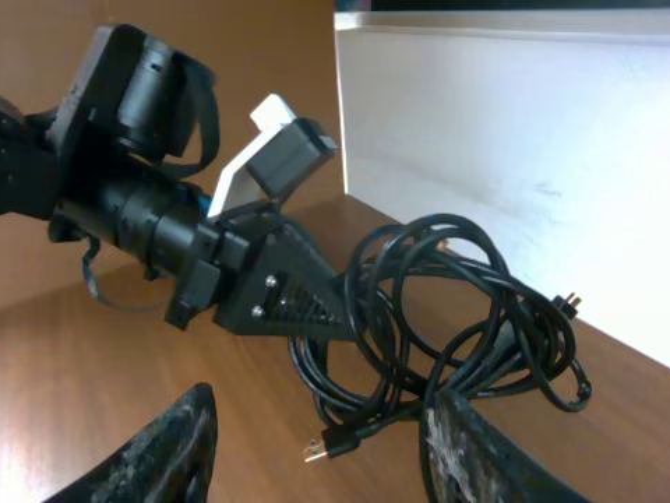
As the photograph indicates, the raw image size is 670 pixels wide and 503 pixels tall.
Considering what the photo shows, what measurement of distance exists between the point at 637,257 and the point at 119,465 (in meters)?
0.634

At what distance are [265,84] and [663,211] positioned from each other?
0.682m

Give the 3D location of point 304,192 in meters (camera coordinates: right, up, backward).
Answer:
(-0.068, 0.134, -1.027)

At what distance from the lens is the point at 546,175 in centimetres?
62.1

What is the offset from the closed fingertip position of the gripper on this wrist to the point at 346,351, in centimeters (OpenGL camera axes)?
(1.8, -10.3, -53.3)

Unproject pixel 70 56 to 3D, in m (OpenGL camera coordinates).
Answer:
(-0.404, 0.297, -0.678)

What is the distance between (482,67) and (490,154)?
12.6 cm

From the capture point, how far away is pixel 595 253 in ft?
1.963

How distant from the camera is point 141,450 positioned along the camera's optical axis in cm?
6.6

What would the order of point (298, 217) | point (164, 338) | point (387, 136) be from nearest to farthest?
point (164, 338) < point (387, 136) < point (298, 217)

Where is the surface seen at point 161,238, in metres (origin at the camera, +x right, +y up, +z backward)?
(-0.098, 0.007, -0.253)

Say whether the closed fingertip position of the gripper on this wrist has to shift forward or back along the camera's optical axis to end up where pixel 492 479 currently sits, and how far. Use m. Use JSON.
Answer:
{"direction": "back", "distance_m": 0.030}

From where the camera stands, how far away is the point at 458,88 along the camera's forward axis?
2.301 ft

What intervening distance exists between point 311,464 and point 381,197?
616 millimetres

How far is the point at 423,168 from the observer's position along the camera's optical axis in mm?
833

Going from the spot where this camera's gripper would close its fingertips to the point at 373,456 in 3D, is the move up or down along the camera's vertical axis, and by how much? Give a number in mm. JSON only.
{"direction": "down", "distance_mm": 185}

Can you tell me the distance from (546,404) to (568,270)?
8.14 inches

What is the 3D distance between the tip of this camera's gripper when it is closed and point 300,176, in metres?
0.169

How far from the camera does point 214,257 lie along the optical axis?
0.779 feet

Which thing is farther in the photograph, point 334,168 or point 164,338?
point 334,168

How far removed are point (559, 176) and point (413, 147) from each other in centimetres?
29.1

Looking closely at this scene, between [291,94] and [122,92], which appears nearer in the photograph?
[122,92]

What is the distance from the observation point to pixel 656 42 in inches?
18.26

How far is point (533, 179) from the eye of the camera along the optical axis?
64.0 cm

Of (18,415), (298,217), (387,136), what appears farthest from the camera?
(298,217)

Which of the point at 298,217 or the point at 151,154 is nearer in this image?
the point at 151,154

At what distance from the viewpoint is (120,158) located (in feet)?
0.857
